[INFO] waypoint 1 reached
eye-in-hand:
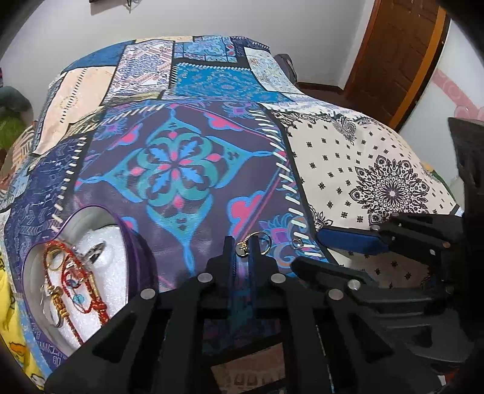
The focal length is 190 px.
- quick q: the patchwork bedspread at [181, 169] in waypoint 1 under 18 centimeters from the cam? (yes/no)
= Yes.
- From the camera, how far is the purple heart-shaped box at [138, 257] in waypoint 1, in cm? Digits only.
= 8.7
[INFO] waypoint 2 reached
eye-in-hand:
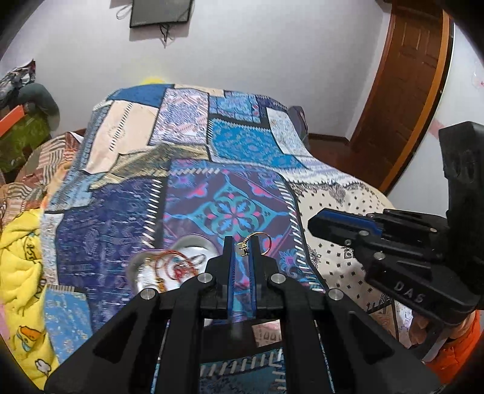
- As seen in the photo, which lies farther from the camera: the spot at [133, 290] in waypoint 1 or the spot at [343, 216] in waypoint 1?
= spot at [343, 216] in waypoint 1
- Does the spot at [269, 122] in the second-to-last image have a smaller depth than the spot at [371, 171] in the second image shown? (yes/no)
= Yes.
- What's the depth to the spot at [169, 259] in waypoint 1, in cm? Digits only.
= 11.0
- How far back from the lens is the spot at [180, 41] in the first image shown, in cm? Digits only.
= 43.2
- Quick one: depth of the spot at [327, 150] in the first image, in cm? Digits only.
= 18.5
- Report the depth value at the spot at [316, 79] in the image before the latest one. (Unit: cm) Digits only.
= 154.6
